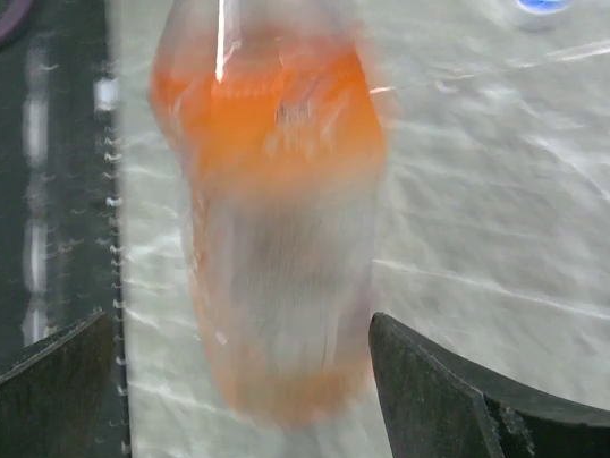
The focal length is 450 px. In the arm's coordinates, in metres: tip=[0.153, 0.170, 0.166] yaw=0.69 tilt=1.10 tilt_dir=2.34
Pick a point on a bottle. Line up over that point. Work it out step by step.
Bottle: pixel (263, 107)
Where the gripper would land: (285, 347)
Gap right in the image ≈ 0.015 m (measured in the arm's xy plane; from this camera angle, the point appears left of the landing spot)
Gap up in the image ≈ 0.053 m
Image right, in the arm's axes = (cos(yaw), sin(yaw)) = (cos(0.69), sin(0.69)) = (0.771, 0.637)
Image up, in the arm's axes = (-sin(yaw), cos(yaw)) = (-0.637, 0.771)
Move = gap right * image right + gap up * image up = 0.015 * (0.771, 0.637) + 0.053 * (-0.637, 0.771) = (-0.022, 0.050) m
Target = tip + move = (0.153, 0.170) + (-0.022, 0.050) = (0.131, 0.220) m
Length of the move = sqrt((-0.022)^2 + 0.050^2) = 0.055 m
Already lined up (within 0.02 m)? 0.055 >= 0.02, so no
